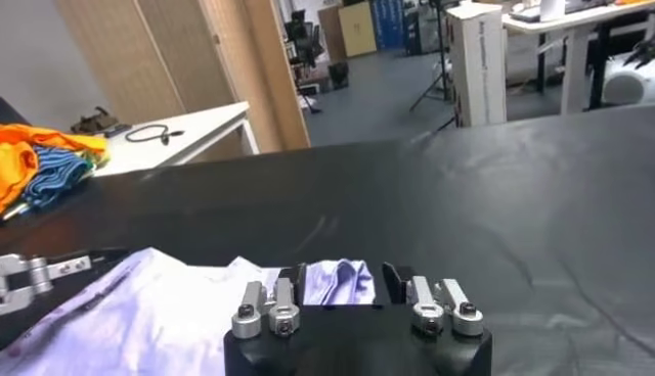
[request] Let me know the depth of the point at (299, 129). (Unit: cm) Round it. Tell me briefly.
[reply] About 224 centimetres.
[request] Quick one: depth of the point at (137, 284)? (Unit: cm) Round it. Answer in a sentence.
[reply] It's roughly 30 centimetres from the lens.
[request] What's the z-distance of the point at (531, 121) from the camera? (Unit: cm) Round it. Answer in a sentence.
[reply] It's about 47 centimetres away.
